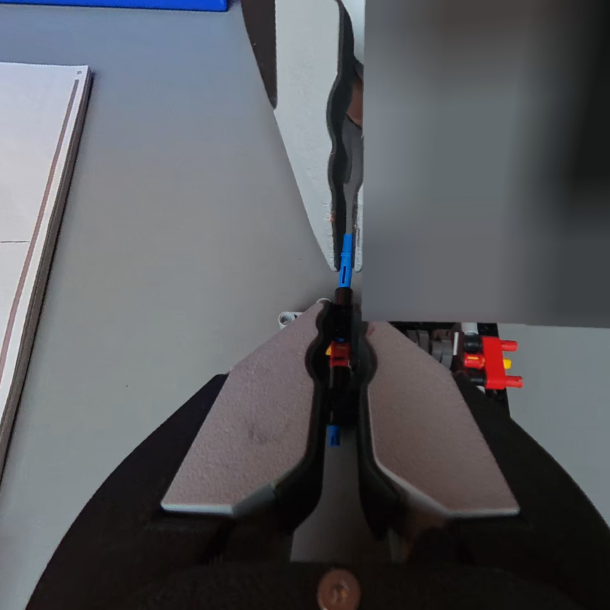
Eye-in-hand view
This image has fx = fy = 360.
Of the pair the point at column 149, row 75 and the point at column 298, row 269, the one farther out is the point at column 149, row 75.
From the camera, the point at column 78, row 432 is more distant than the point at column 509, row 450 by 8.7cm.
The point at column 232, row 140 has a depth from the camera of 23.6cm.
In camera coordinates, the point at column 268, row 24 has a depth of 14.7cm.
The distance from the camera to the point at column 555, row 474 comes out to 6.2cm.
